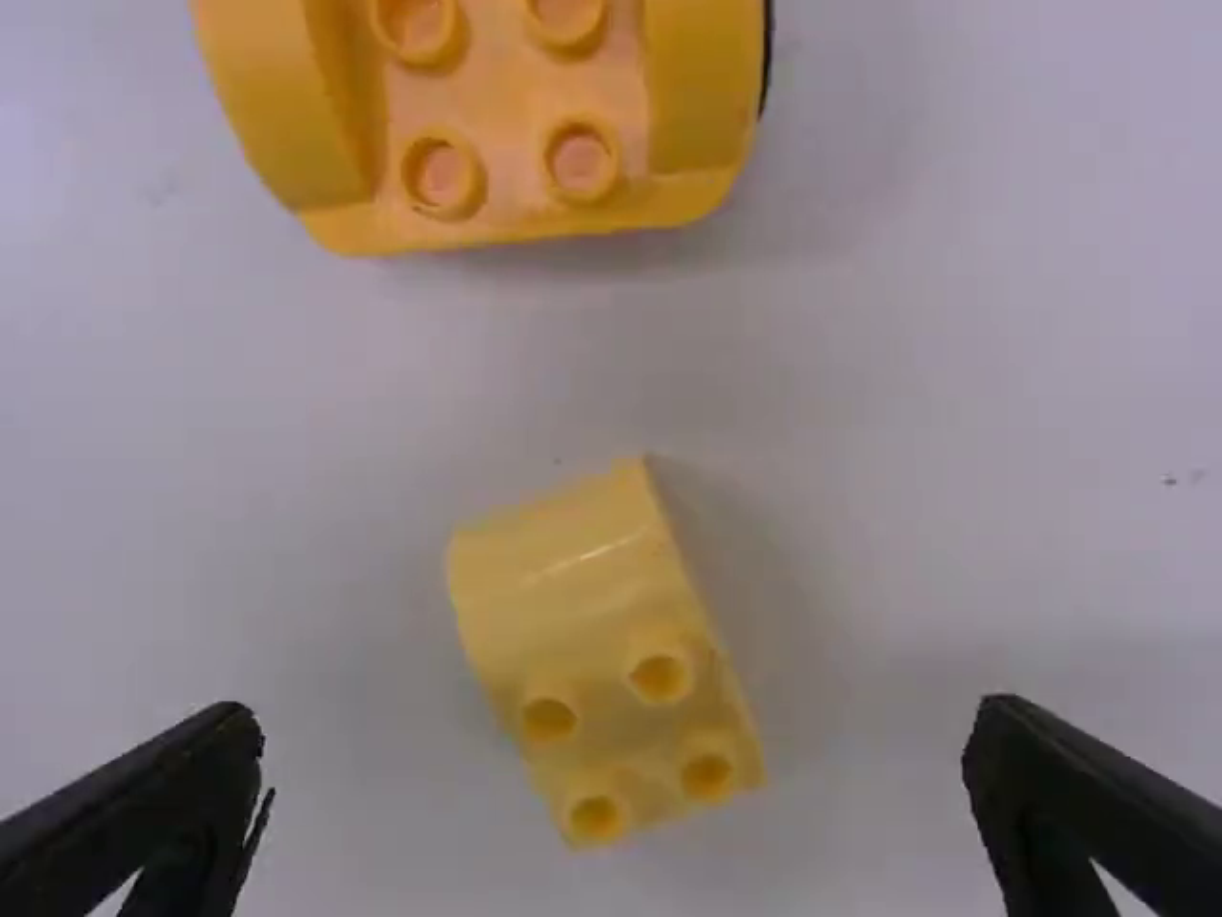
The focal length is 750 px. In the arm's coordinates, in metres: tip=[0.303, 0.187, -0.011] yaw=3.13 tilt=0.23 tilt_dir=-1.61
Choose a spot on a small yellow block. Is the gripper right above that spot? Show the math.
Small yellow block: at (611, 661)
Spot straight below the gripper: (618, 727)
Error right in the picture ≈ -0.001 m
Error up in the picture ≈ 0.009 m
Picture right, in the arm's axes = (cos(yaw), sin(yaw)) = (cos(3.13), sin(3.13)) = (-1.000, 0.012)
Picture up, in the arm's axes = (-sin(yaw), cos(yaw)) = (-0.012, -1.000)
Move = error right × picture right + error up × picture up = -0.001 × (-1.000, 0.012) + 0.009 × (-0.012, -1.000) = (0.001, -0.009) m
Target = tip + move = (0.303, 0.187) + (0.001, -0.009) = (0.304, 0.178) m
Length of the move = √(0.001² + (-0.009)²) = 0.009 m
Lined up (within 0.02 m)? 0.009 < 0.02, so yes
